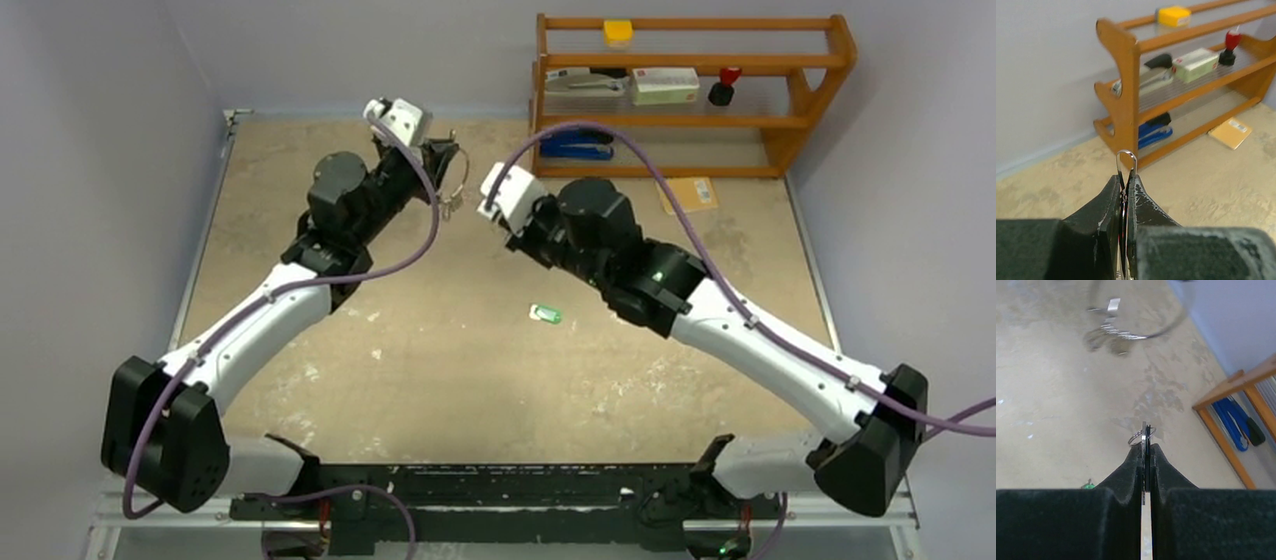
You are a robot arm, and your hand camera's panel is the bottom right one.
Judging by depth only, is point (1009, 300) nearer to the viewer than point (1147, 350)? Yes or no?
Yes.
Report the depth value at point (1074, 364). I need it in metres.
0.437 meters.
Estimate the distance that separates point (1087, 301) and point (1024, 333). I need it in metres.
0.148 meters.
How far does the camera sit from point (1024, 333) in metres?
0.415 meters.
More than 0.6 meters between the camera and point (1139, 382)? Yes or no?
No.
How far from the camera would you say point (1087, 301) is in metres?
0.480 meters.
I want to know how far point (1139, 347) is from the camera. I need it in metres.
0.505 meters.
